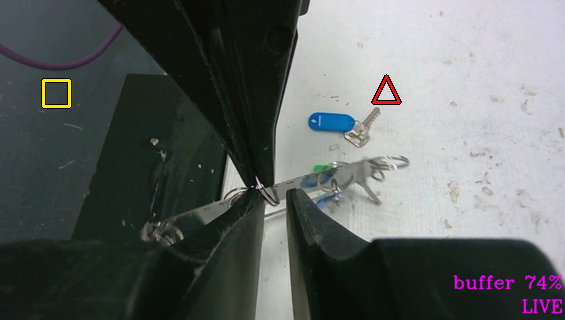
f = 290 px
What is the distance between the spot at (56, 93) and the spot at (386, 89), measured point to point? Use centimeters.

approx. 38.4 cm

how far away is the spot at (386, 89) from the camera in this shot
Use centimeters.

approx. 32.7 cm

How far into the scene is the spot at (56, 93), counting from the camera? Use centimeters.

approx. 33.7 cm

